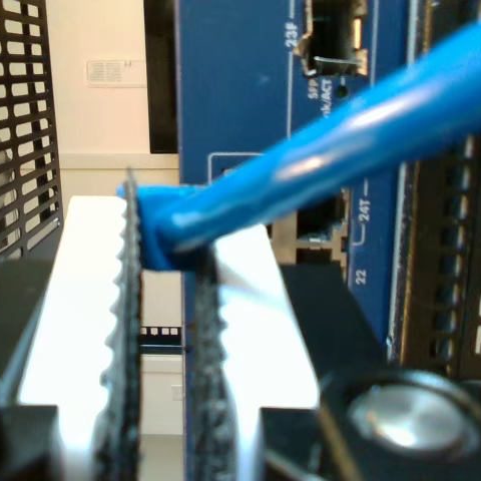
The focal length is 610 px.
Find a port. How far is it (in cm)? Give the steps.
Pixel: (330, 49)
Opposite edges: (301, 38), (362, 38)
Apparent span = 362 - 301 = 61 px
Real span ≈ 1.2 cm
Depth = focal length * real span / apparent span = 610 * 1.2 / 61 = 12.0 cm
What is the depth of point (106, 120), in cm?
260.9
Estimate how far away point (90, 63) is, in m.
2.508
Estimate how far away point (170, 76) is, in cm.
251.7
